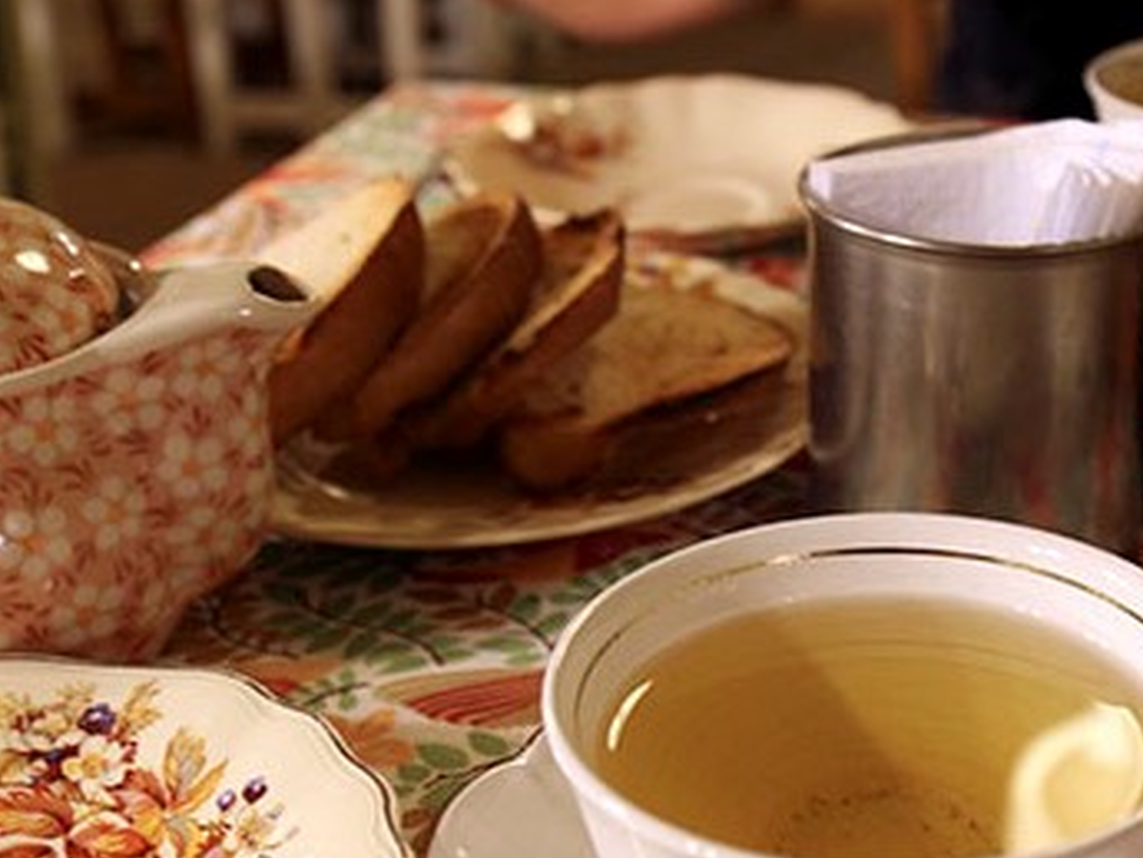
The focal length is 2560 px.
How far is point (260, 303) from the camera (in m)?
0.61
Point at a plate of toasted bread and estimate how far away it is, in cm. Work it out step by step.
Pixel: (515, 372)
Edges: (276, 372), (800, 372)
Span in pixels = 800 − 276 = 524 px
True span ≈ 14.3 cm
Distance from the camera = focal length × true span / span in pixels = 2560 × 14.3 / 524 = 69.9 cm
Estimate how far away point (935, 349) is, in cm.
61.5
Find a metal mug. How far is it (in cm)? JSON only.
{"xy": [1012, 366], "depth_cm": 61.1}
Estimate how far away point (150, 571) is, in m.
0.61
